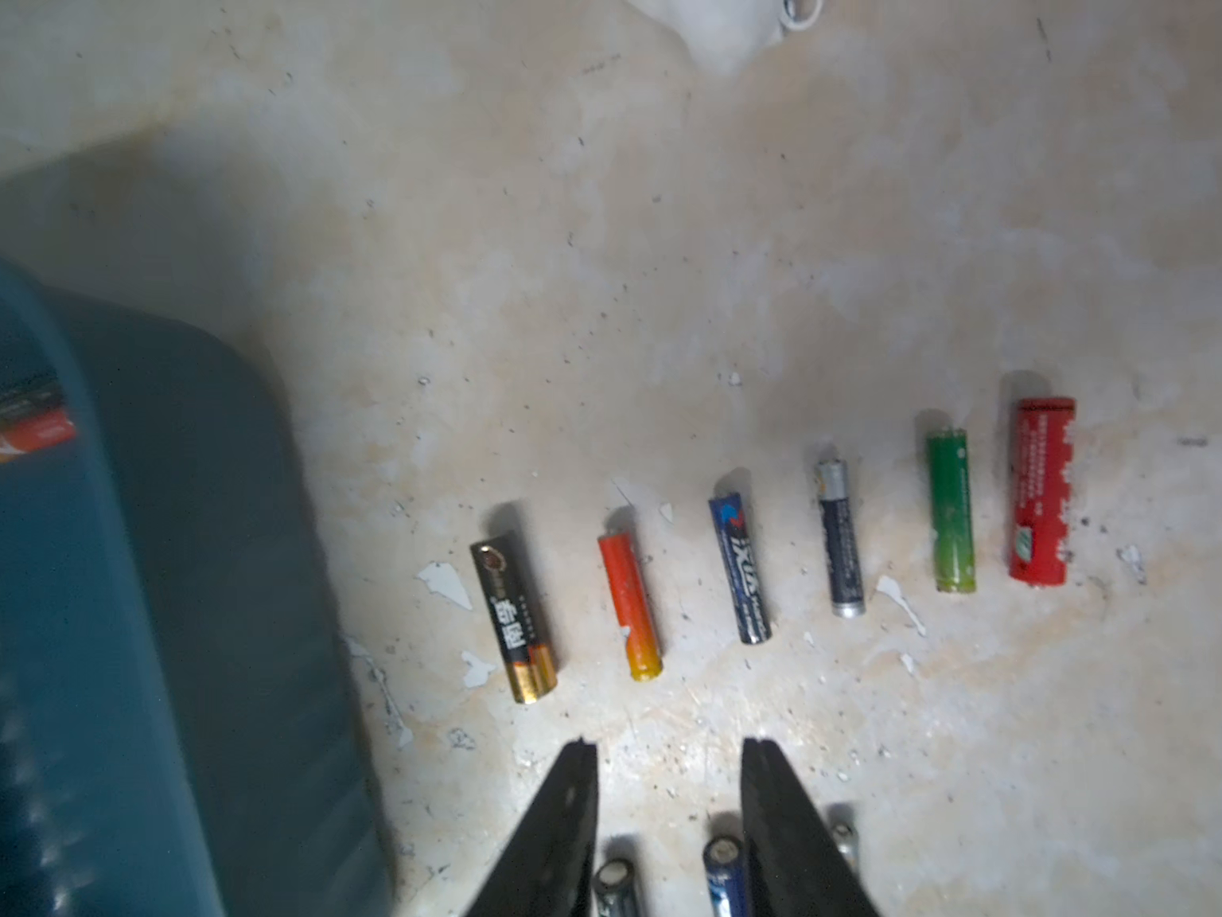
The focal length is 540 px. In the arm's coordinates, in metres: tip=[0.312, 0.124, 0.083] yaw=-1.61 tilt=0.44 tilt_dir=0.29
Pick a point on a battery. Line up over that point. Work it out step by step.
Battery: at (733, 535)
Spot straight below the gripper: (696, 630)
Offset right in the picture ≈ 0.011 m
Offset up in the picture ≈ 0.029 m
Picture right, in the arm's axes = (cos(yaw), sin(yaw)) = (cos(-1.61), sin(-1.61)) = (-0.039, -0.999)
Picture up, in the arm's axes = (-sin(yaw), cos(yaw)) = (0.999, -0.039)
Move = offset right * picture right + offset up * picture up = 0.011 * (-0.039, -0.999) + 0.029 * (0.999, -0.039) = (0.029, -0.012) m
New position = tip + move = (0.312, 0.124) + (0.029, -0.012) = (0.341, 0.112) m
Length of the move = sqrt(0.029^2 + (-0.012)^2) = 0.031 m
Lined up before the move (within 0.02 m)? 0.031 >= 0.02, so no
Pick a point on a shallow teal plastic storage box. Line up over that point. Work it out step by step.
Shallow teal plastic storage box: at (117, 770)
Spot straight below the gripper: (696, 630)
Offset right in the picture ≈ -0.210 m
Offset up in the picture ≈ -0.059 m
Picture right, in the arm's axes = (cos(yaw), sin(yaw)) = (cos(-1.61), sin(-1.61)) = (-0.039, -0.999)
Picture up, in the arm's axes = (-sin(yaw), cos(yaw)) = (0.999, -0.039)
Move = offset right * picture right + offset up * picture up = -0.210 * (-0.039, -0.999) + (-0.059) * (0.999, -0.039) = (-0.051, 0.212) m
New position = tip + move = (0.312, 0.124) + (-0.051, 0.212) = (0.261, 0.336) m
Length of the move = sqrt((-0.051)^2 + 0.212^2) = 0.218 m
Lined up before the move (within 0.02 m)? 0.218 >= 0.02, so no
